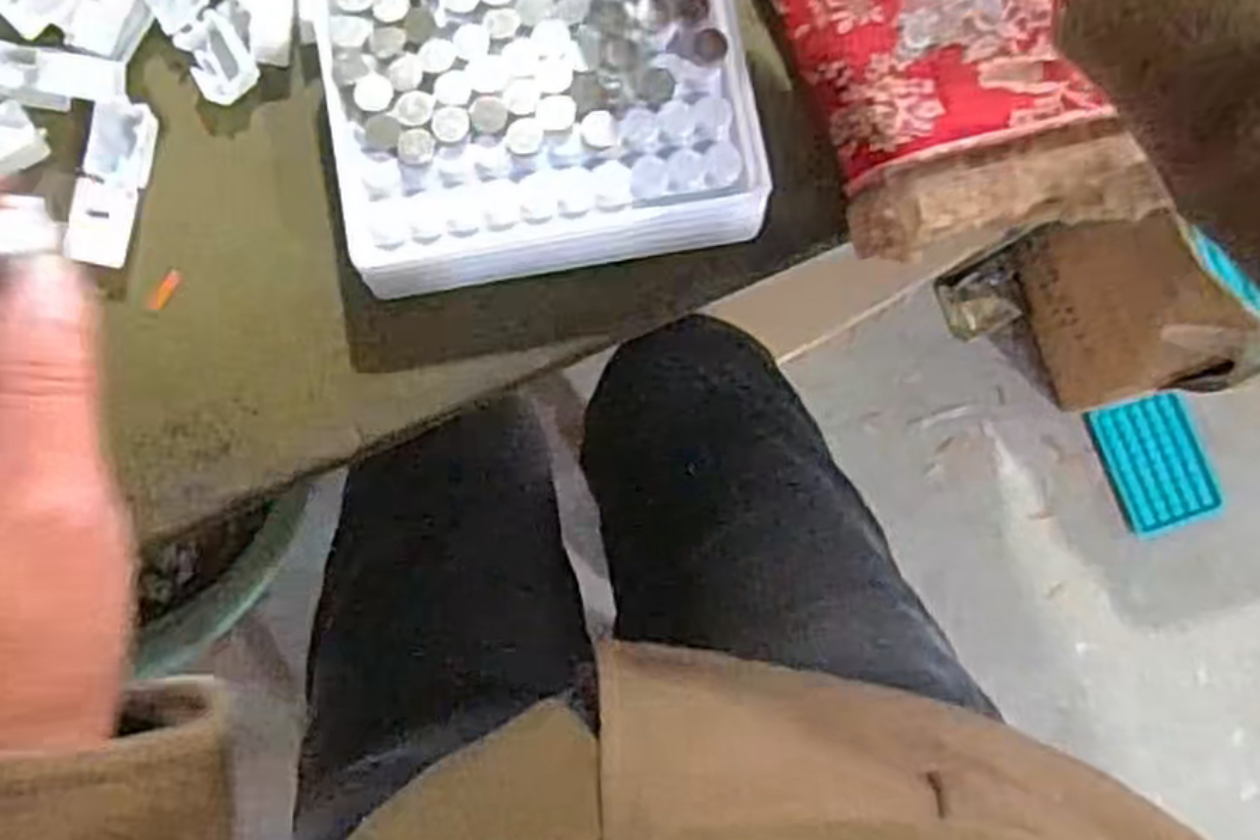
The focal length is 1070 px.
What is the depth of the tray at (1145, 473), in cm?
103.0
